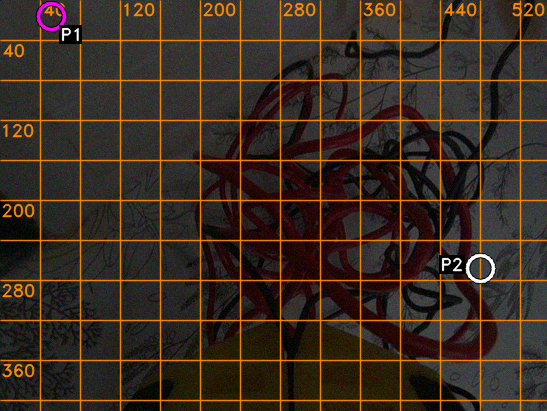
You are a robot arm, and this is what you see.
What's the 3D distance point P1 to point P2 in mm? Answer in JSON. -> {"result_mm": 199}
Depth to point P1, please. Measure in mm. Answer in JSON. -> {"result_mm": 111}
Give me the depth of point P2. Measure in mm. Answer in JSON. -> {"result_mm": 170}
